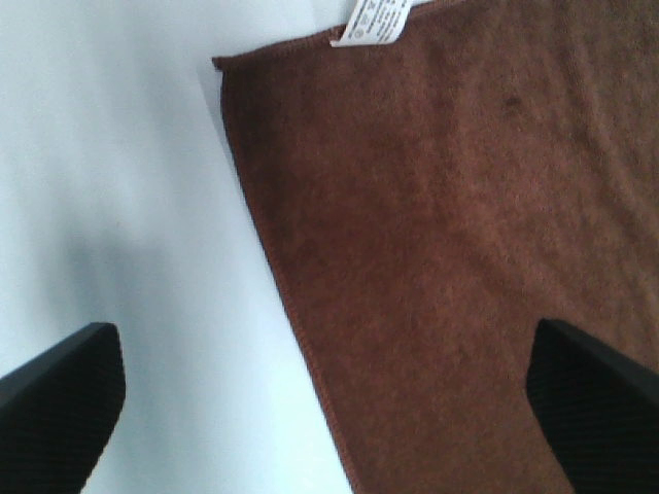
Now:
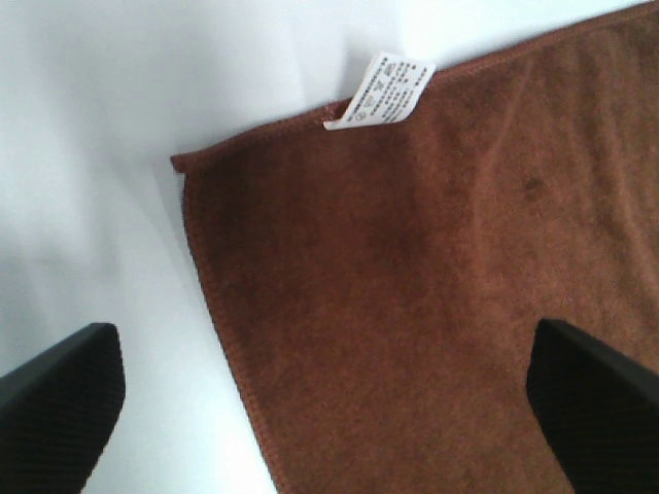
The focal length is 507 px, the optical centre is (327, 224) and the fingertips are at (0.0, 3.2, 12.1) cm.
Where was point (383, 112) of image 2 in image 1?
[377, 31]
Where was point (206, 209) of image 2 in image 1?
[239, 106]
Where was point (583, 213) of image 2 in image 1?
[561, 129]
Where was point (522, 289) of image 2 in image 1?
[506, 193]
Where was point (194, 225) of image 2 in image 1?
[230, 118]
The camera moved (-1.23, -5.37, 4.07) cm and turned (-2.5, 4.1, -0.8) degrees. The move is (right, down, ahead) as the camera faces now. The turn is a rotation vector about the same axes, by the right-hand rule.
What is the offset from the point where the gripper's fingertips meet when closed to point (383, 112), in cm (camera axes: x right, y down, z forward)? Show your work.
In image 1: (377, 31)
Lens distortion: small
Corrected for the turn = (377, 31) rotated by (2.5, -4.1, 0.8) degrees = (344, 7)
Shift in y = 7 − 112 = -105 px
Pixels from centre = 7 − 224 = -217 px
Depth = (focal length × move down − pixels from centre × move ahead) ÷ shift = (507 × (-5.37) − (-217) × 4.07) ÷ (-105) = (-2722.59 − (-883.19)) ÷ (-105) = -1839.4 ÷ (-105) = 17.5 cm
Right of the camera = (x − centre x) × depth ÷ focal length = (383 − 327) × 17.5 ÷ 507 = 1.9 cm
Down from the camera = (y − centre y) × depth ÷ focal length = (112 − 224) × 17.5 ÷ 507 = -3.9 cm
From the fingertips = (right, down, depth) − fingertips = (1.9, -3.9, 17.5) − (0.0, 3.2, 12.1) = (1.9, -7.1, 5.4) cm
If I closed now, would that point be between the fingertips? no
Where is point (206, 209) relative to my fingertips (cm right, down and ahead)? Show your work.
In image 1: (239, 106)
Lens distortion: small
Corrected for the turn = (239, 106) rotated by (2.5, -4.1, 0.8) degrees = (202, 79)
Shift in y = 79 − 209 = -130 px
Pixels from centre = 79 − 224 = -145 px
Depth = (focal length × move down − pixels from centre × move ahead) ÷ shift = (507 × (-5.37) − (-145) × 4.07) ÷ (-130) = (-2722.59 − (-590.15)) ÷ (-130) = -2132.44 ÷ (-130) = 16.4 cm
Right of the camera = (x − centre x) × depth ÷ focal length = (206 − 327) × 16.4 ÷ 507 = -3.9 cm
Down from the camera = (y − centre y) × depth ÷ focal length = (209 − 224) × 16.4 ÷ 507 = -0.5 cm
From the fingertips = (right, down, depth) − fingertips = (-3.9, -0.5, 16.4) − (0.0, 3.2, 12.1) = (-3.9, -3.7, 4.3) cm
If I closed now, would that point be between the fingertips? no
